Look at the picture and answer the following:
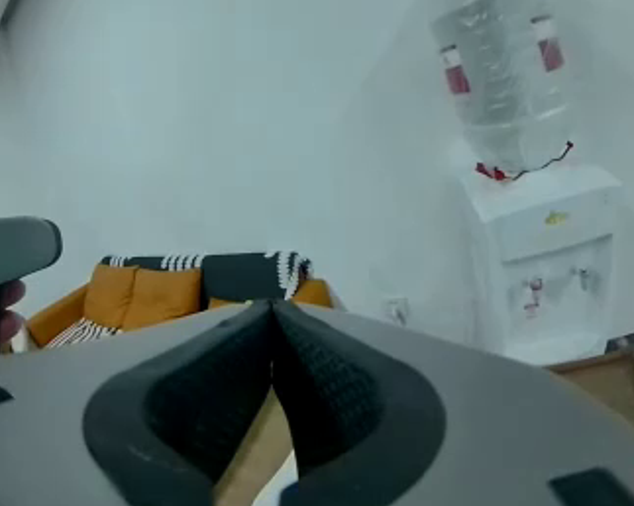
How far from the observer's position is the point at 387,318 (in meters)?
1.156

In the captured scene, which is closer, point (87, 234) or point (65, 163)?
point (65, 163)

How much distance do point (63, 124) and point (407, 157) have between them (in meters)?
1.972

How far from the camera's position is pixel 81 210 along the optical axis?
5.447ft

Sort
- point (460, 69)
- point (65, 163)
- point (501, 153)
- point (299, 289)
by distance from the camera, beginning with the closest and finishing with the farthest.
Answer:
point (460, 69) < point (501, 153) < point (299, 289) < point (65, 163)

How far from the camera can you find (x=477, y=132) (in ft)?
1.822

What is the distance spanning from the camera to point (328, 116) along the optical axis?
2.715 feet

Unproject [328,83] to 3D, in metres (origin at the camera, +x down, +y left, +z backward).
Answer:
(-0.488, -0.047, -0.772)

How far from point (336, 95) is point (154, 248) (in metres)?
1.270

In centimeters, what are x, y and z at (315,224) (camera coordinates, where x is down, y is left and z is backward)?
(-9.8, 0.6, -105.4)

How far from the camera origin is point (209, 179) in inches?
44.01

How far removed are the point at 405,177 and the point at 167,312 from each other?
1115 mm

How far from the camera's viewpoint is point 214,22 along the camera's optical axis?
760 mm

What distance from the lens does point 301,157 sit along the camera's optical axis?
36.73 inches

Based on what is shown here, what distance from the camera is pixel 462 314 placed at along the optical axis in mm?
1038

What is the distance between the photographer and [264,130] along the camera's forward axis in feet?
3.033

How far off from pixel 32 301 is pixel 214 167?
2313mm

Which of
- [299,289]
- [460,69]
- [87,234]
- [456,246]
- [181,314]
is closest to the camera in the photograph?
[460,69]

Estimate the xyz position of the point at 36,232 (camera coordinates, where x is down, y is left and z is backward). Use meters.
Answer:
(0.000, 0.129, -0.105)

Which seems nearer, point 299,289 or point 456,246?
point 456,246

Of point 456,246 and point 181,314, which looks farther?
point 181,314

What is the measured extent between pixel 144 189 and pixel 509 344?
1538 mm

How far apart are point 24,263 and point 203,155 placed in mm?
1090
